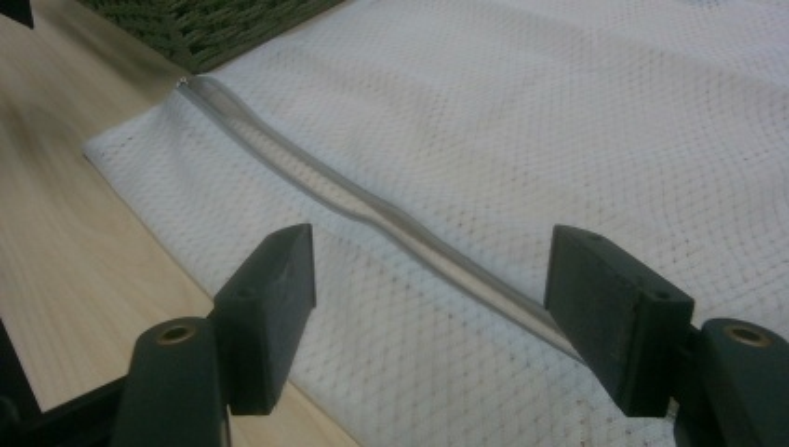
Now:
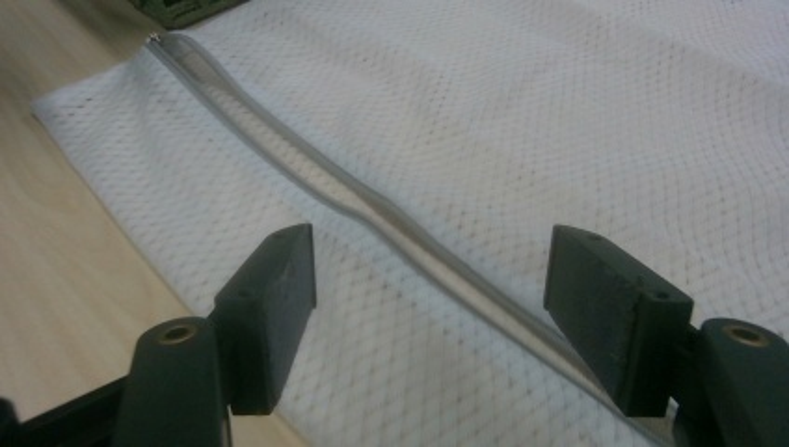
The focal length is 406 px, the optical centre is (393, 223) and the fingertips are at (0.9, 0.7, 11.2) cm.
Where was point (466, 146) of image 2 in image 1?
[464, 155]
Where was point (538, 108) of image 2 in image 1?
[529, 117]
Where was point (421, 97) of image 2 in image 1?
[421, 115]
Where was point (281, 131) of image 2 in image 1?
[297, 153]
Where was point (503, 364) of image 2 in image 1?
[504, 341]
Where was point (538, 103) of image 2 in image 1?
[529, 112]
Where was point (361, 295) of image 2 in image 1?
[374, 288]
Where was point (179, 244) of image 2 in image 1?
[213, 255]
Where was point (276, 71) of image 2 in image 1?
[290, 102]
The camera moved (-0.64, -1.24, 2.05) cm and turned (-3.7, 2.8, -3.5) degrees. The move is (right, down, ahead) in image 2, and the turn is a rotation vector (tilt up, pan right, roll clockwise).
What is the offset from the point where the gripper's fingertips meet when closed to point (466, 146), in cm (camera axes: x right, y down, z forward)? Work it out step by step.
Match in image 1: (464, 155)
Lens distortion: small
Without the rotation = (464, 155) rotated by (3.7, -2.8, 3.5) degrees = (449, 132)
Parallax in x = 449 - 466 = -17 px
Pixels from centre = 449 - 393 = 56 px
Depth = (focal length * move right - pixels from centre * move ahead) / parallax = (406 * (-0.64) - 56 * 2.05) / (-17) = (-259.84 - 114.8) / (-17) = -374.64 / (-17) = 22.0 cm
Right of the camera = (x - centre x) * depth / focal length = (466 - 393) * 22.0 / 406 = 4.0 cm
Down from the camera = (y - centre y) * depth / focal length = (146 - 223) * 22.0 / 406 = -4.2 cm
From the fingertips = (right, down, depth) - fingertips = (4.0, -4.2, 22.0) - (0.9, 0.7, 11.2) = (3.1, -4.9, 10.8) cm
Between the fingers? no
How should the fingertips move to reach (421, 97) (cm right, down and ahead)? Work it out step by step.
Match in image 1: (421, 115)
Lens distortion: small
Without the rotation = (421, 115) rotated by (3.7, -2.8, 3.5) degrees = (409, 88)
Parallax in x = 409 - 421 = -12 px
Pixels from centre = 409 - 393 = 16 px
Depth = (focal length * move right - pixels from centre * move ahead) / parallax = (406 * (-0.64) - 16 * 2.05) / (-12) = (-259.84 - 32.8) / (-12) = -292.64 / (-12) = 24.4 cm
Right of the camera = (x - centre x) * depth / focal length = (421 - 393) * 24.4 / 406 = 1.7 cm
Down from the camera = (y - centre y) * depth / focal length = (97 - 223) * 24.4 / 406 = -7.6 cm
From the fingertips = (right, down, depth) - fingertips = (1.7, -7.6, 24.4) - (0.9, 0.7, 11.2) = (0.8, -8.3, 13.2) cm
Between the fingers? no
